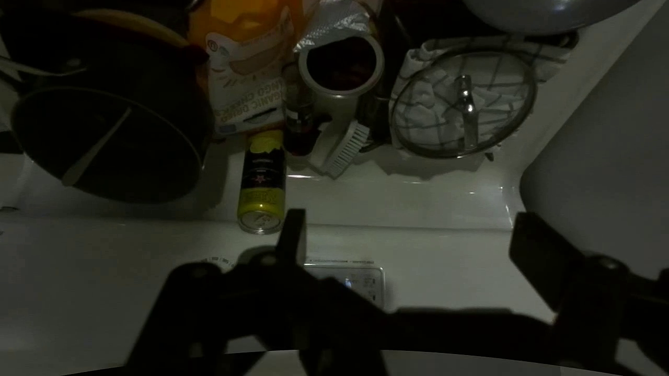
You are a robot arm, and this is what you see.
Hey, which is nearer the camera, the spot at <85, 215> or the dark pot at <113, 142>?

the dark pot at <113, 142>

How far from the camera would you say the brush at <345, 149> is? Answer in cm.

52.0 centimeters

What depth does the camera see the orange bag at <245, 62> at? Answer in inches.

15.2 inches

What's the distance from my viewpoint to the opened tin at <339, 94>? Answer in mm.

412 millimeters

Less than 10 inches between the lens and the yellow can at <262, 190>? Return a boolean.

false

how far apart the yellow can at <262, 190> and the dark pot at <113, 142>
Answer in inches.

6.6 inches

